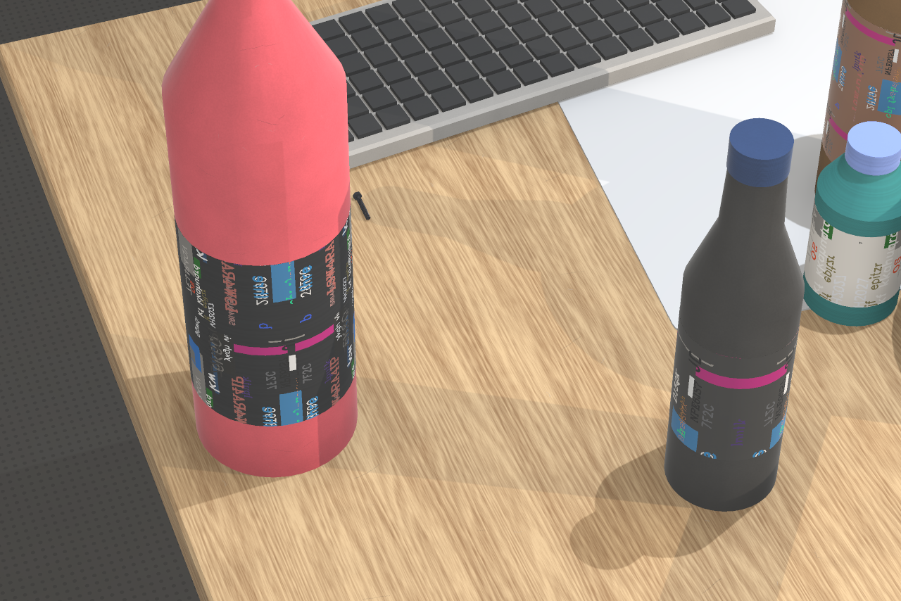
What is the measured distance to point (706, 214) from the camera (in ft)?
4.642

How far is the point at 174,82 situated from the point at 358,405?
257 mm

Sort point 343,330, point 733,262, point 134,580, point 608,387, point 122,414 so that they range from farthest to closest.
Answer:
point 122,414
point 134,580
point 608,387
point 343,330
point 733,262

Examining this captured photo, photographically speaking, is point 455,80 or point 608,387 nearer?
point 608,387

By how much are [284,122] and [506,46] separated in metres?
0.421

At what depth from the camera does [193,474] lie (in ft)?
4.159

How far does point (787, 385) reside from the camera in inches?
47.45

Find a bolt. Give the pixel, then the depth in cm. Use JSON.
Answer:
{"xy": [361, 204], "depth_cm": 141.7}

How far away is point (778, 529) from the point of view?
124.2cm

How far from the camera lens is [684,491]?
1253mm

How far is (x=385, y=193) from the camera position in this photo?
1.429 metres

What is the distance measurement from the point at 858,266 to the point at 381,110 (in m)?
0.317

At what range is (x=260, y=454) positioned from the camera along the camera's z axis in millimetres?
1254

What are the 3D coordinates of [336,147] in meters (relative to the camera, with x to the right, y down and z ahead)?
(-0.054, -0.073, 1.138)

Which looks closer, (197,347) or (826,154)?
(197,347)

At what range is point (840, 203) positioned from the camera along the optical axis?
129.6 centimetres

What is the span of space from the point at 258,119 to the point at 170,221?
1.053ft

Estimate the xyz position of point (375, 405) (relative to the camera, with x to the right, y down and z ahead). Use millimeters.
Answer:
(-41, 57, 1305)
